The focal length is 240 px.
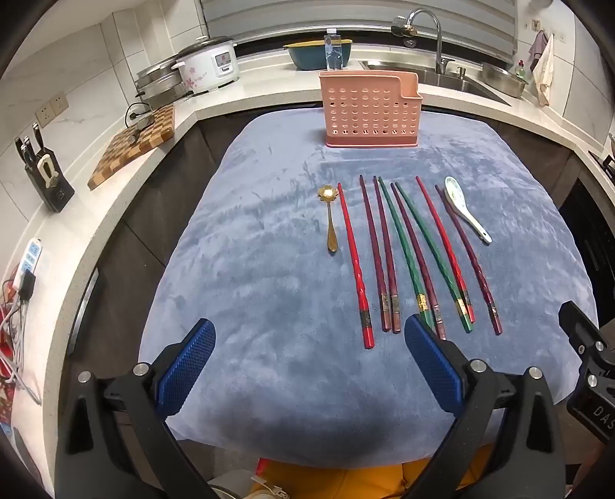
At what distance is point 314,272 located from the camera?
26.6 cm

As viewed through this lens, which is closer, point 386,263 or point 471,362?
point 471,362

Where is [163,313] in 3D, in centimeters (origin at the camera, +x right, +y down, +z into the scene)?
(-18.3, 8.1, 25.0)

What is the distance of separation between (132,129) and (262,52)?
2.554 ft

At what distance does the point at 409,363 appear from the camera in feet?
0.636

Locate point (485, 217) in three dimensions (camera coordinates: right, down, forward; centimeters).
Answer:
(26.6, -4.8, 27.9)

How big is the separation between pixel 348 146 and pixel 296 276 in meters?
0.288

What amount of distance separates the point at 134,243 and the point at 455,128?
81.7 cm

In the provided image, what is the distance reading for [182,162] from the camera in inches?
23.74

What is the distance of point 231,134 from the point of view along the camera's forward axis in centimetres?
68.8

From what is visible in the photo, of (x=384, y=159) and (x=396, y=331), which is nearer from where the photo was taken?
(x=396, y=331)

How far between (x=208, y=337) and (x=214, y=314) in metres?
0.157

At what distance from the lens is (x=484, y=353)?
179 millimetres

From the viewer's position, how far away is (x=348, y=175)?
1.197ft

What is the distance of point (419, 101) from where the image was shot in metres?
0.330

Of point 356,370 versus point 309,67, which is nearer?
point 356,370

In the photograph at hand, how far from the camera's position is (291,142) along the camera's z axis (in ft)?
1.505

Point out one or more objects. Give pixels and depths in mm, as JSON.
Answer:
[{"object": "chopsticks", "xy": [407, 253], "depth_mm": 263}, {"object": "gold spoon", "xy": [331, 215], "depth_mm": 316}, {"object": "blue cloth", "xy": [246, 238], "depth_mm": 306}, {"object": "pink caddy", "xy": [371, 111], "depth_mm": 357}, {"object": "white ceramic spoon", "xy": [465, 209], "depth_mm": 283}]
